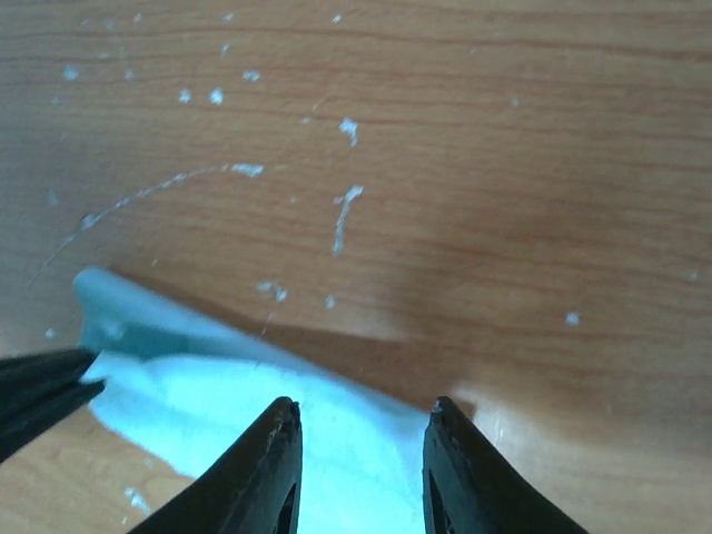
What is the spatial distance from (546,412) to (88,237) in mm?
164

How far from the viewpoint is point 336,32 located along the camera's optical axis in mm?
116

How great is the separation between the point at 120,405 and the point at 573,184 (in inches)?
6.56

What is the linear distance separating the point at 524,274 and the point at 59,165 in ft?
0.55

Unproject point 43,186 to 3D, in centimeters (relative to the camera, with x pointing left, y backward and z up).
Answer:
(12.0, -16.6, 3.0)

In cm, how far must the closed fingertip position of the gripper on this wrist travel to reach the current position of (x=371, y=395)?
3.1

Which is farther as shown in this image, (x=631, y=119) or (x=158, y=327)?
(x=158, y=327)

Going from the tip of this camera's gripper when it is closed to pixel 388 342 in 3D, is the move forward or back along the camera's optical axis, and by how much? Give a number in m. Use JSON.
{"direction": "forward", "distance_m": 0.027}

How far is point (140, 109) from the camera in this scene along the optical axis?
144 millimetres

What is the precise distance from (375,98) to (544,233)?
2.17 inches

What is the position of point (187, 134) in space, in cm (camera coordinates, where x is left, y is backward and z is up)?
(5.4, -13.8, 4.2)

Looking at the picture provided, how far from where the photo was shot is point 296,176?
0.13m

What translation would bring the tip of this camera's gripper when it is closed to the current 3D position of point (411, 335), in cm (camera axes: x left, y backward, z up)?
(-1.4, -2.5, 1.3)

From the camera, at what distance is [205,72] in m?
0.13

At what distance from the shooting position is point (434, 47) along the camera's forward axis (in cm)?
10.7

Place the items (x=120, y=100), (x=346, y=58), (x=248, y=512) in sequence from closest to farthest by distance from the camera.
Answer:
(x=248, y=512), (x=346, y=58), (x=120, y=100)

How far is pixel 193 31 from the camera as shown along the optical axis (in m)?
0.13

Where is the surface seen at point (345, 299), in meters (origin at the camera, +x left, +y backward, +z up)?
(0.003, -0.126, -0.010)

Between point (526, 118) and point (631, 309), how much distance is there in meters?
0.05

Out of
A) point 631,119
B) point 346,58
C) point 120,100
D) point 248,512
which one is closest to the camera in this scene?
point 248,512

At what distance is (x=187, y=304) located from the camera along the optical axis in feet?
0.48

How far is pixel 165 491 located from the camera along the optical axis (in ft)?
0.54

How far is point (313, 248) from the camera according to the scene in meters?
0.13

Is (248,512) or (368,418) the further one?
(368,418)

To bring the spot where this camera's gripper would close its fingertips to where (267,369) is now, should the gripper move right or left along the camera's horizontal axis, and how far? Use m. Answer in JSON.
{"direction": "left", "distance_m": 0.028}

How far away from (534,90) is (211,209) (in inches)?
3.86

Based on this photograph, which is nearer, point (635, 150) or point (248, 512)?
point (248, 512)
